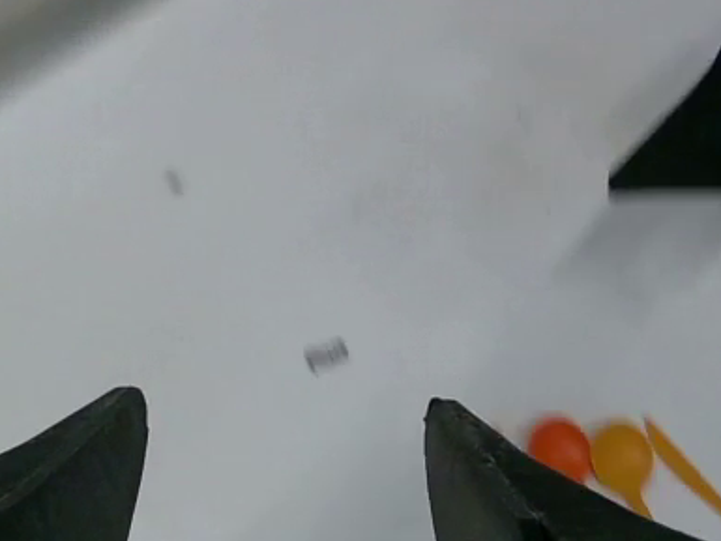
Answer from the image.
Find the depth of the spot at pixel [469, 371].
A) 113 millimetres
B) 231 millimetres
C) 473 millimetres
C
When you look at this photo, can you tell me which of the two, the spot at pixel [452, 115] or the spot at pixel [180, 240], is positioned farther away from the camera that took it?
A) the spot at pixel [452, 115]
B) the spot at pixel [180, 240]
A
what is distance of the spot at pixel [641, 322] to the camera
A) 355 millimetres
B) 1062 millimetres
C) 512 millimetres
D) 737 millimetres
C
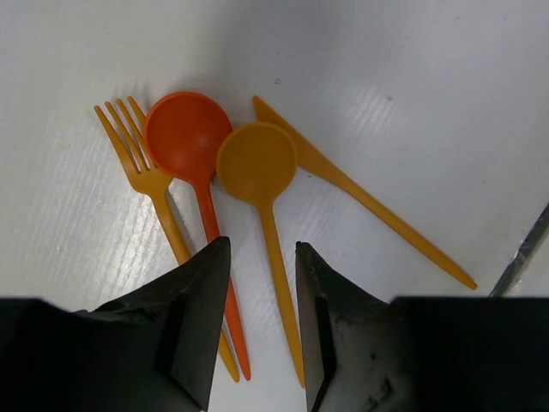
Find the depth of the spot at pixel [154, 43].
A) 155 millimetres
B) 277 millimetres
A
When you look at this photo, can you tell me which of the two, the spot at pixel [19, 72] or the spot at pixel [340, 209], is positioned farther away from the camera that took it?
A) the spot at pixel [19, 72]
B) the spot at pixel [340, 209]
B
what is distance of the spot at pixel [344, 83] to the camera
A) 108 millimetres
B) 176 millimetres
B
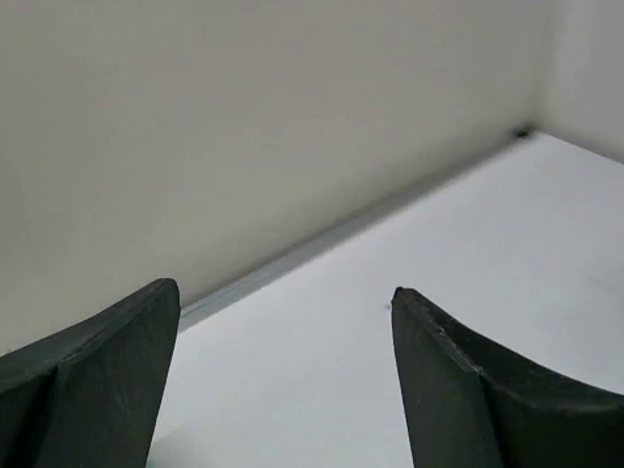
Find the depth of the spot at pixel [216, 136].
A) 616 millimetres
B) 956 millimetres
A
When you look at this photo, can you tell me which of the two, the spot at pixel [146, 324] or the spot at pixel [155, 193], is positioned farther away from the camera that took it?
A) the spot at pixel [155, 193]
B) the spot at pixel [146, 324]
A
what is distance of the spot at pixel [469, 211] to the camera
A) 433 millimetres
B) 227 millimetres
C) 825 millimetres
C
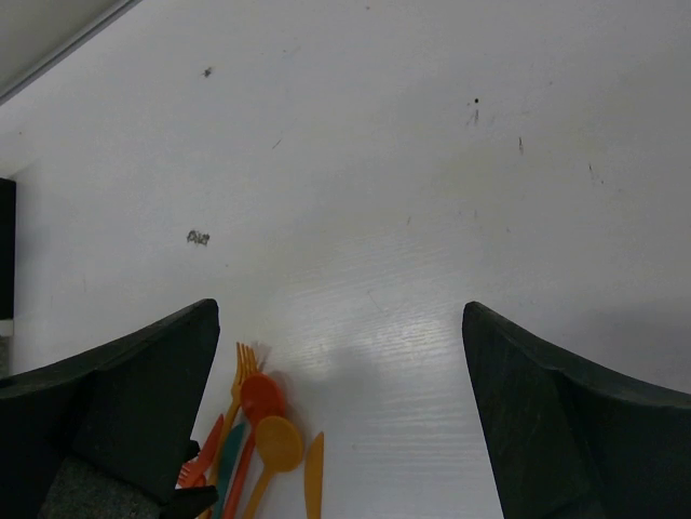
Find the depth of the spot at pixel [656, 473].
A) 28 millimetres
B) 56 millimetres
B
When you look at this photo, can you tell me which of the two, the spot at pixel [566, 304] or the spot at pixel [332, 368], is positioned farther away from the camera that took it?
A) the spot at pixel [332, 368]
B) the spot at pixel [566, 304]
A
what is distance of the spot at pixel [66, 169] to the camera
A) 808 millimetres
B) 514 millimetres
B
